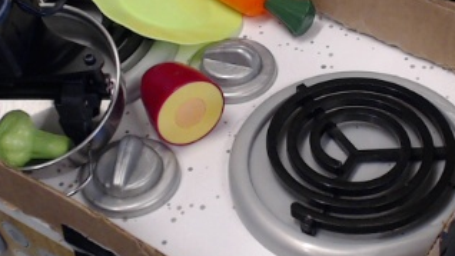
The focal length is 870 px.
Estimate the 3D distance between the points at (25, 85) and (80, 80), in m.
0.03
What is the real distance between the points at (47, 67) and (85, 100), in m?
0.03
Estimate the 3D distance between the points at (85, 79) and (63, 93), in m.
0.01
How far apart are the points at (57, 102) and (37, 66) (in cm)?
2.1
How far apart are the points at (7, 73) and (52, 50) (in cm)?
2.5
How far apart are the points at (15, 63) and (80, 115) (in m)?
0.04
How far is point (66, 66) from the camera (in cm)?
42.1
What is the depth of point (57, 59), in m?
0.42
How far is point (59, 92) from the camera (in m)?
0.43
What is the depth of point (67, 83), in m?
0.43
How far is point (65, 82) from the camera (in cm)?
42.9
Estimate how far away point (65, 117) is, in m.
0.44
